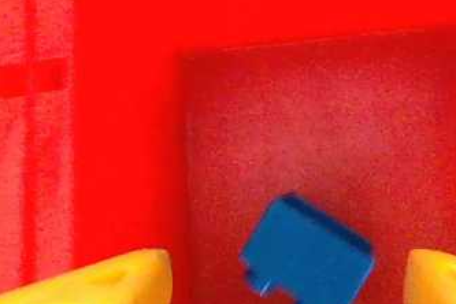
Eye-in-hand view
How far off is the red tray at (406, 58) from the hand's fingertips?
Answer:
Approximately 4.1 inches
How far is the small blue plastic brick from where the picture was taken?
Answer:
Approximately 5.8 inches
How far to the left or right of where the gripper is pointing is the small blue plastic brick?
Answer:
0.1 inches to the right
